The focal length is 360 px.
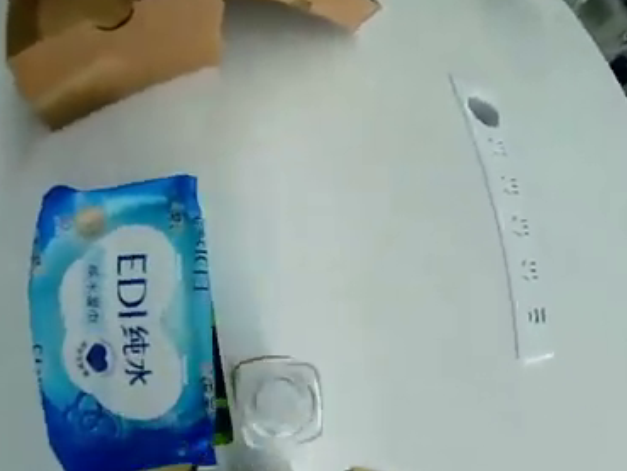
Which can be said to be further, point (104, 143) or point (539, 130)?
point (539, 130)

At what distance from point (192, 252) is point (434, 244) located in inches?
7.14

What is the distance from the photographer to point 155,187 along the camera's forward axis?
195 mm

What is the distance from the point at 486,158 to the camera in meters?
0.32

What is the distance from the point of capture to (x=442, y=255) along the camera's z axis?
27.1 centimetres

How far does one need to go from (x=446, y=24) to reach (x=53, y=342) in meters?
0.52

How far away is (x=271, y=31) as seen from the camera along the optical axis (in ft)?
1.01

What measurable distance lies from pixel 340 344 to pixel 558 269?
0.25 metres

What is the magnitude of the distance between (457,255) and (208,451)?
0.23 m

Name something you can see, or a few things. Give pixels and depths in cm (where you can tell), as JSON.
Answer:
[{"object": "box", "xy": [119, 11], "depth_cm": 17.6}, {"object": "white power strip", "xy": [505, 215], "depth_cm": 30.3}, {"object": "clear glass", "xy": [276, 397]}]

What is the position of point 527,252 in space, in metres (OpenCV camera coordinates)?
(0.204, 0.007, 0.298)

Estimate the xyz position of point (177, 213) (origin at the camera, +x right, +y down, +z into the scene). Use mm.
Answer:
(-77, -14, 196)

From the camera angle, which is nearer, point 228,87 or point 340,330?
point 340,330

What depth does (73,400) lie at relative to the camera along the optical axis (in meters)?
0.15

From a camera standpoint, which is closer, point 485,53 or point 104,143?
point 104,143

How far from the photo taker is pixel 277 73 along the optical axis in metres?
0.29

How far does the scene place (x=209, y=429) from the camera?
0.548 ft

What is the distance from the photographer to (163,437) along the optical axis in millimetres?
159
